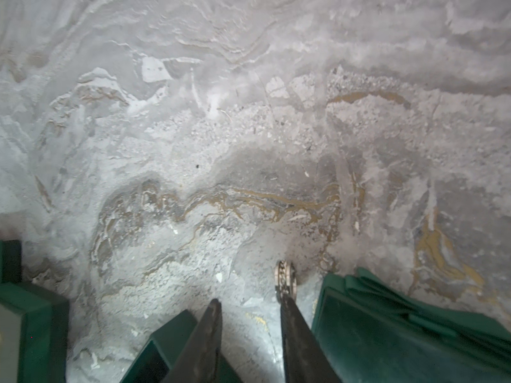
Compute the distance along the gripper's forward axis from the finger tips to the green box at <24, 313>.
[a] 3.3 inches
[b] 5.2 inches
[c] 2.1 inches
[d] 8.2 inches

[c] 2.1 inches

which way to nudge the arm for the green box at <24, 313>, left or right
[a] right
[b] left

[b] left

